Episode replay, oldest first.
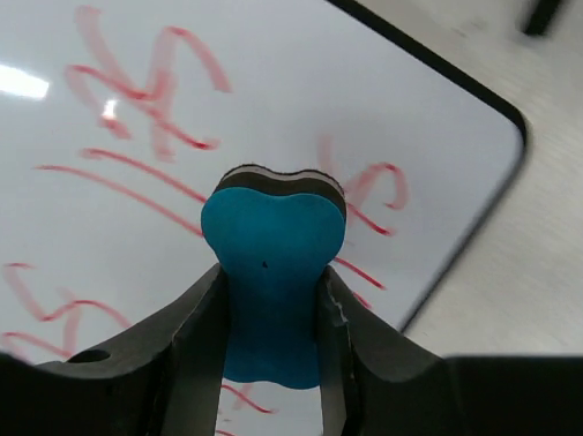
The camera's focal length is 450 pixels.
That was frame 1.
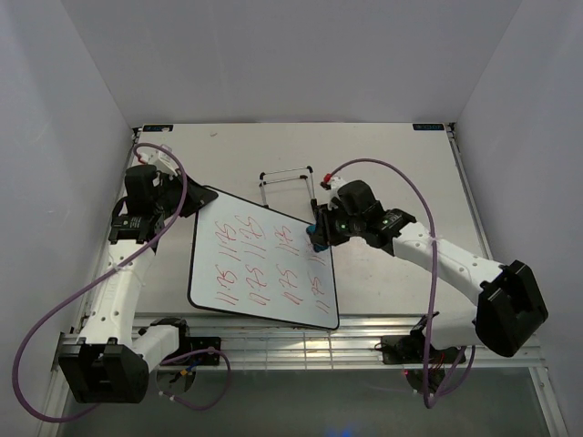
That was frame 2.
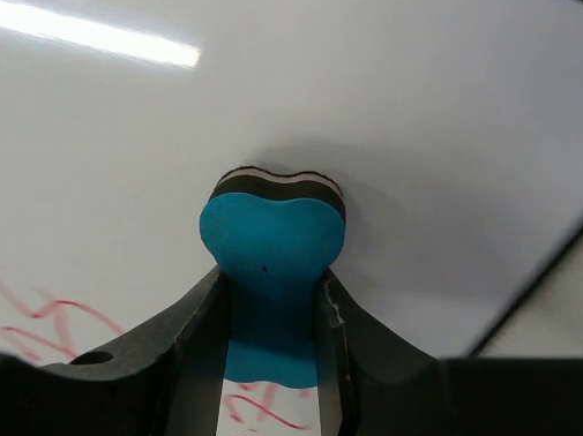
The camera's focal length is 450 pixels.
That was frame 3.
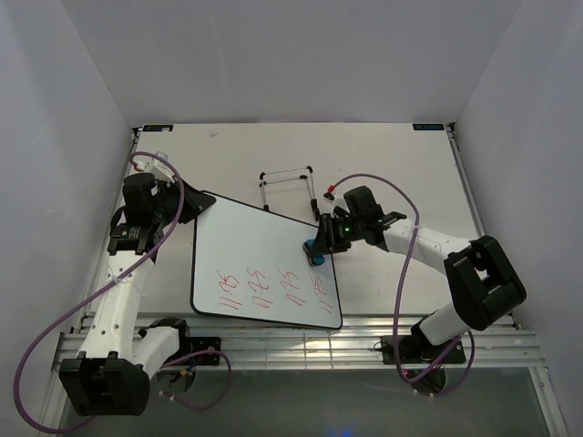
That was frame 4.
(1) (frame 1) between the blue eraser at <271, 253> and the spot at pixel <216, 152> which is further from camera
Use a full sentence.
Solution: In terms of distance to the camera, between the blue eraser at <271, 253> and the spot at pixel <216, 152> the larger belongs to the spot at pixel <216, 152>.
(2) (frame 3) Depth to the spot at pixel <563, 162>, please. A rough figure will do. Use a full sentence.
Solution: From the lens, the spot at pixel <563, 162> is about 14 cm away.
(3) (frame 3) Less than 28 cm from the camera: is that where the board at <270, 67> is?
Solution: Yes.
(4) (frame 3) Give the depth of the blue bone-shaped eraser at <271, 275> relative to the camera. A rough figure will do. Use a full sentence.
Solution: The depth of the blue bone-shaped eraser at <271, 275> is 13 cm.
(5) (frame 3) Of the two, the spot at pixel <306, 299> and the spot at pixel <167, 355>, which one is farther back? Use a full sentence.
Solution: Of the spot at pixel <306, 299> and the spot at pixel <167, 355>, the camera is farther from the spot at pixel <306, 299>.
